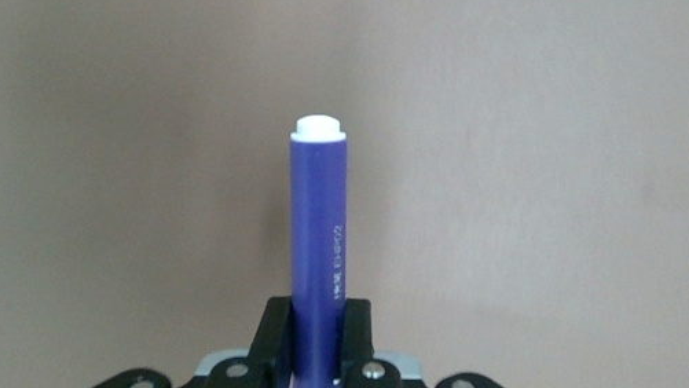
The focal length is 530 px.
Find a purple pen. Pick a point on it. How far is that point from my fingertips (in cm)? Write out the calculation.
Where the fingertips would meet: pixel (317, 331), depth ≈ 16.4 cm
Purple pen: pixel (316, 141), depth ≈ 14.7 cm
Ahead = object depth - fingertip depth = 14.7 - 16.4 = -1.7 cm
Right of the fingertips ≈ 0.1 cm
Down from the fingertips ≈ -5.9 cm
Straight-line distance = sqrt(ahead^2 + right^2 + down^2) = sqrt((-1.7)^2 + 0.1^2 + (-5.9)^2) = 6.1 cm
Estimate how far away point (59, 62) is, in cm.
33.7
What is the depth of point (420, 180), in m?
0.329
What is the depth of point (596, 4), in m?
0.325
